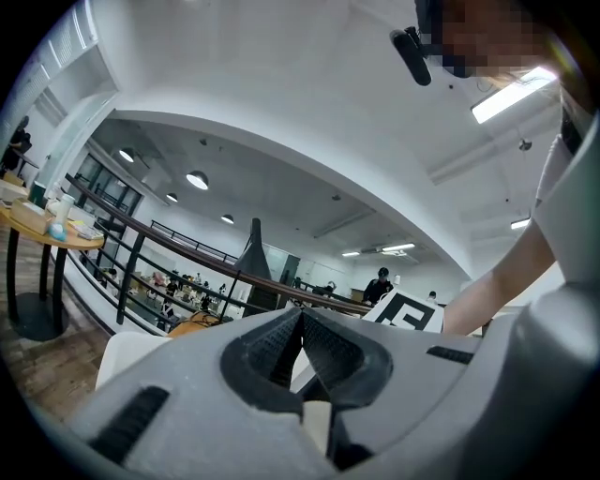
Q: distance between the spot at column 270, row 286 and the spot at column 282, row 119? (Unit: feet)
5.5
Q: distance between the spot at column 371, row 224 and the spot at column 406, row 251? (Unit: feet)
5.2
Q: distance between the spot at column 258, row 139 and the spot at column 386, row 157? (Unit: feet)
5.7
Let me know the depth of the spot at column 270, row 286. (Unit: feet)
3.3
